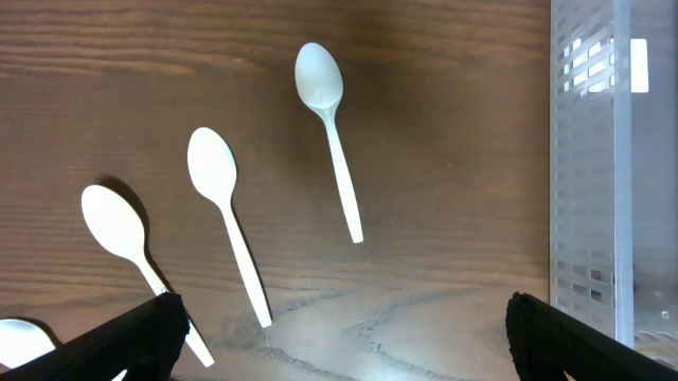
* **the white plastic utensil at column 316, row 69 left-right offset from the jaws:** Left 2.1 centimeters
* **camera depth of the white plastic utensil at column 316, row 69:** 28.1 centimeters
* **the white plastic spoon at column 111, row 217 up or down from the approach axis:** Down
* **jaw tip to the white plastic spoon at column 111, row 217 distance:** 25.2 centimeters
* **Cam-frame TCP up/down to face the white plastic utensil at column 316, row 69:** Up
